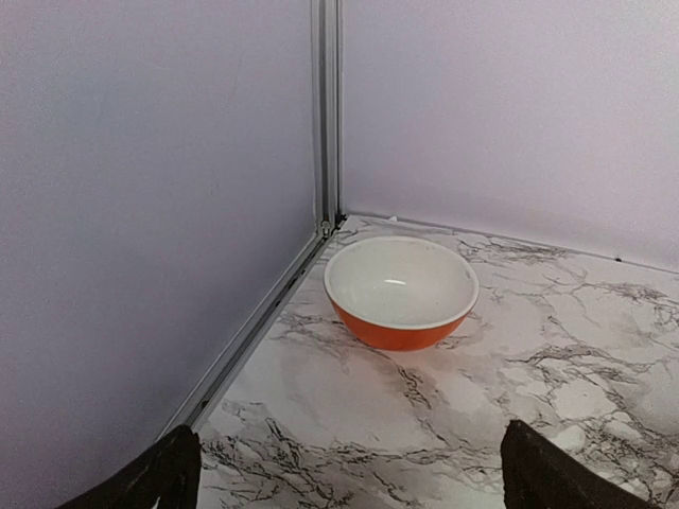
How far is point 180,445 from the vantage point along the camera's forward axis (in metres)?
0.08

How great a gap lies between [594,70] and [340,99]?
0.34m

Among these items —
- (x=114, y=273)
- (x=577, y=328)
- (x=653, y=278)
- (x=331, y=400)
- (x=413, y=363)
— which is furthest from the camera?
(x=653, y=278)

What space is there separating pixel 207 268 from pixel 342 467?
197 mm

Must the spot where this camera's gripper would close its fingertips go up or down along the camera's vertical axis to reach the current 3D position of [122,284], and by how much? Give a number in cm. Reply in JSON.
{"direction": "up", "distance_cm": 3.8}

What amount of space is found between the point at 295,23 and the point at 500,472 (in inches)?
18.36

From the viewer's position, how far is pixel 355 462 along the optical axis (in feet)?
0.65

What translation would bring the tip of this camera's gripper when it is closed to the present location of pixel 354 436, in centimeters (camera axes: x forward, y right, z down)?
(12.1, 0.5, 6.1)

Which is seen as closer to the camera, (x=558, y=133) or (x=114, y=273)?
(x=114, y=273)

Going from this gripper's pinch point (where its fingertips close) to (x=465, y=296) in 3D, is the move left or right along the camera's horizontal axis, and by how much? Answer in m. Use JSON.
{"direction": "right", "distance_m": 0.089}

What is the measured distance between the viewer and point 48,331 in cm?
15.0

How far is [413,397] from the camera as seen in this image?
0.24m

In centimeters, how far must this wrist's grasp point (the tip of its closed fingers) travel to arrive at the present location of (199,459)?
4.7

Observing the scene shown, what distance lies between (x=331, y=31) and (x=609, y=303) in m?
0.46

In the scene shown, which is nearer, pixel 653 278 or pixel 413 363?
pixel 413 363

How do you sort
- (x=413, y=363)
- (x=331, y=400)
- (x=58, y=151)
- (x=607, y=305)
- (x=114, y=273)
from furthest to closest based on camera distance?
(x=607, y=305) → (x=413, y=363) → (x=331, y=400) → (x=114, y=273) → (x=58, y=151)

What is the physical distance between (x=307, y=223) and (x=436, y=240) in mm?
178

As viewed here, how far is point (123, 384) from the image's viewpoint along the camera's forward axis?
0.21 metres

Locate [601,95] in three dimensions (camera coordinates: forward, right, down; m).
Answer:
(0.332, 0.314, -0.204)

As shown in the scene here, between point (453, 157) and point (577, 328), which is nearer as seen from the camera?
point (577, 328)

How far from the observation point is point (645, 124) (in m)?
0.32

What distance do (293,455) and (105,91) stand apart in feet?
0.82

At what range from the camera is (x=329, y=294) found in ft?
0.83

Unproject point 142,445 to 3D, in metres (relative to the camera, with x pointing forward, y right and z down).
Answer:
(0.231, -0.164, 0.149)

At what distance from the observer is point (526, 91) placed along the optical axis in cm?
36.7

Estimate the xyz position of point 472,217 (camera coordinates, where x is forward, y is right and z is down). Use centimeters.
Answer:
(47.7, 17.7, -6.1)

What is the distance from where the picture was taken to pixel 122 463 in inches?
8.18
